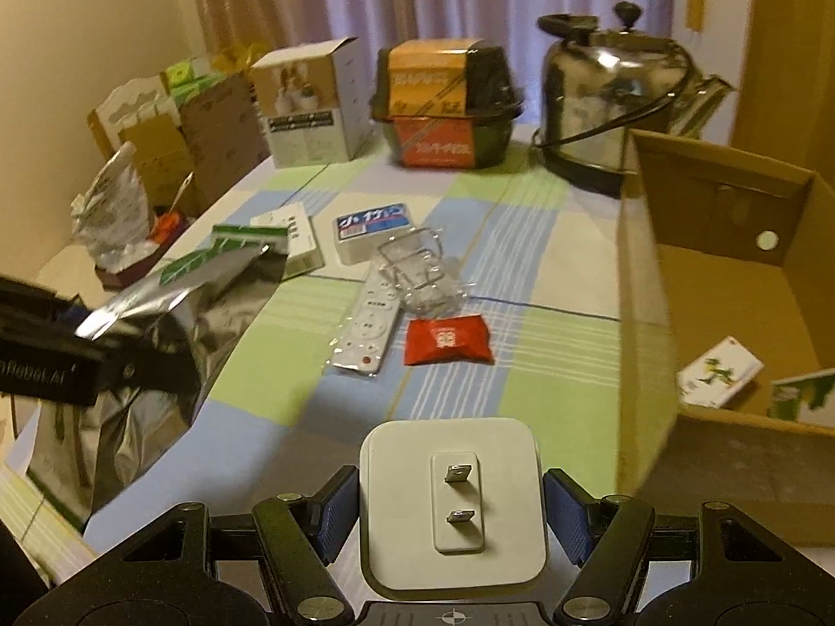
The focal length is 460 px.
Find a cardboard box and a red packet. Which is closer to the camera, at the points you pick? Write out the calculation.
Cardboard box: at (310, 90), depth ≈ 53.6 cm
Red packet: at (431, 339), depth ≈ 36.0 cm
Compare the depths: 36.0 < 53.6
Closer: red packet
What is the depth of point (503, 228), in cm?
48.2
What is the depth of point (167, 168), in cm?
103.3
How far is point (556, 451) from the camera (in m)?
0.30
